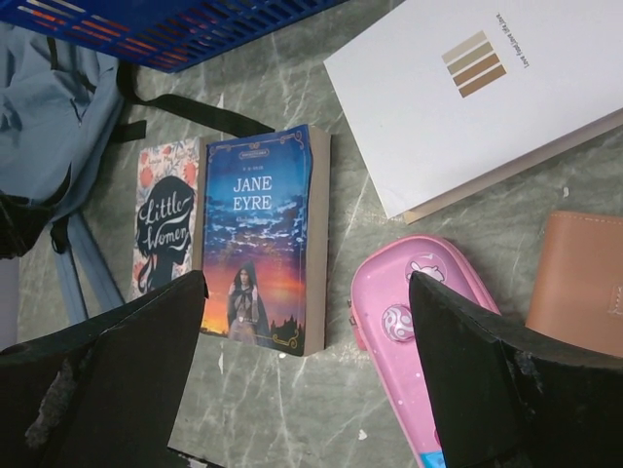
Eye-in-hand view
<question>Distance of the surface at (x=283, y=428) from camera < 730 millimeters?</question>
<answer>Yes.</answer>
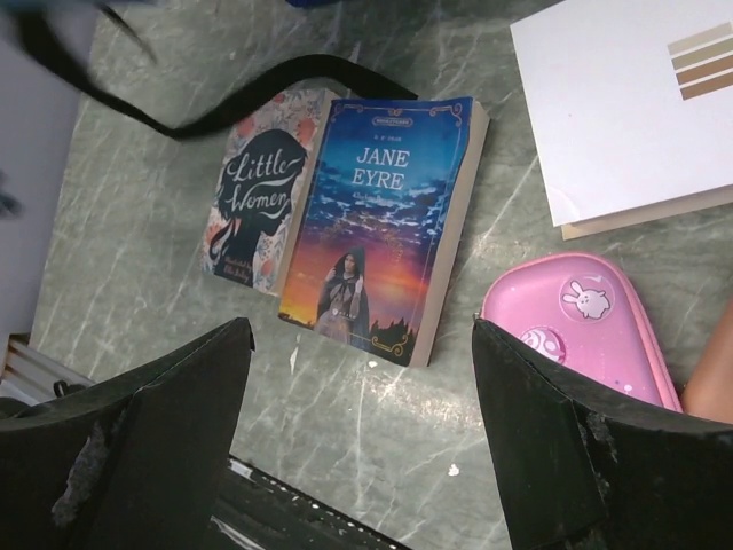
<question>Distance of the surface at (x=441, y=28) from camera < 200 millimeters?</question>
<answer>No.</answer>
